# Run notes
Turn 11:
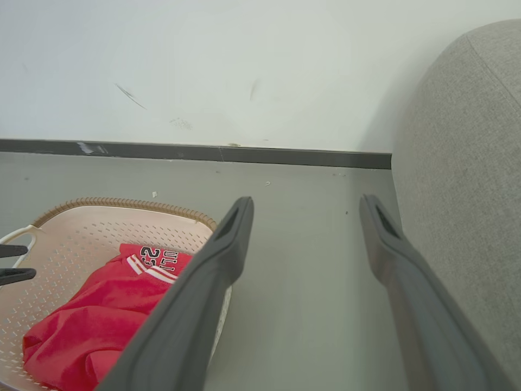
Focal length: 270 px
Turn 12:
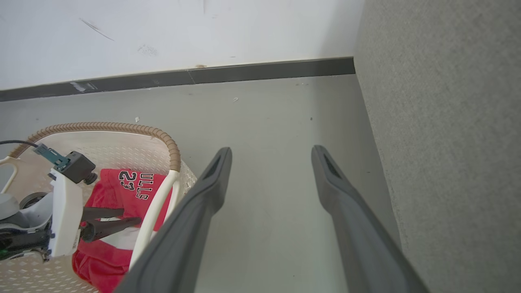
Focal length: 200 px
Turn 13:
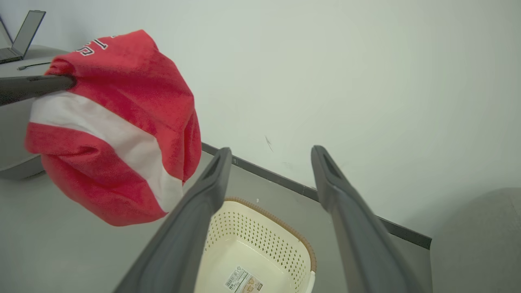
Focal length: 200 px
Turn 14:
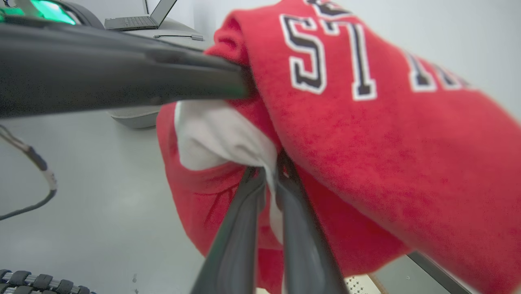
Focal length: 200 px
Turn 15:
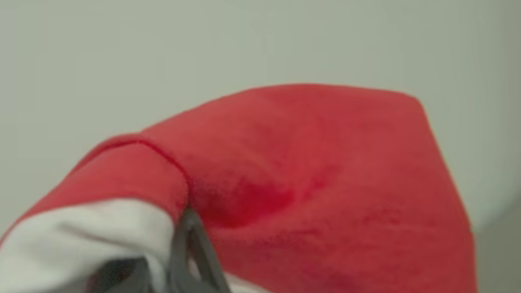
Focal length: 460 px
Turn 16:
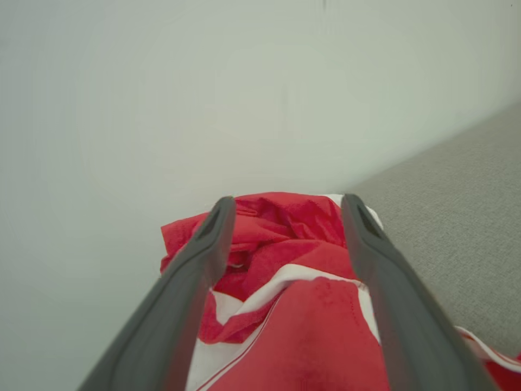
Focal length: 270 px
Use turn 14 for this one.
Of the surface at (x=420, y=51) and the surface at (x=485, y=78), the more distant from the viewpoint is the surface at (x=420, y=51).
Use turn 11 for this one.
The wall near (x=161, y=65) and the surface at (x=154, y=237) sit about 29.4 centimetres from each other.
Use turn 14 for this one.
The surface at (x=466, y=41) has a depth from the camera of 35.8 centimetres.
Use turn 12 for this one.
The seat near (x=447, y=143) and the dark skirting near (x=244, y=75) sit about 42.4 centimetres from each other.
